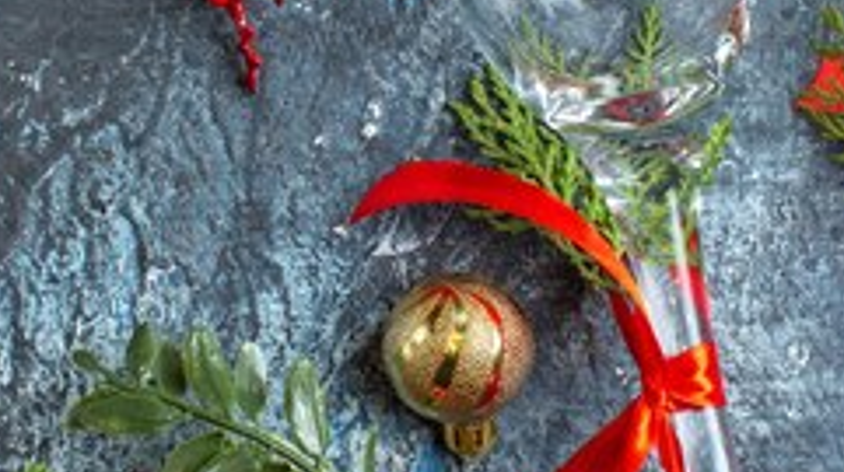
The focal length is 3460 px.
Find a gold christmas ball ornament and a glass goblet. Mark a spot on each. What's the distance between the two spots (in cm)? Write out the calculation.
Gold christmas ball ornament: at (460, 358), depth ≈ 74.7 cm
Glass goblet: at (611, 5), depth ≈ 70.1 cm
Difference across the image ≈ 8.1 cm
Depth difference = 74.7 - 70.1 = 4.6 cm
Total distance = sqrt(difference across the image^2 + depth difference^2) = sqrt(8.1^2 + 4.6^2) = 9.3 cm
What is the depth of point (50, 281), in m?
0.79
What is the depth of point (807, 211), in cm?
78.9
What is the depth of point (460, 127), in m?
0.79
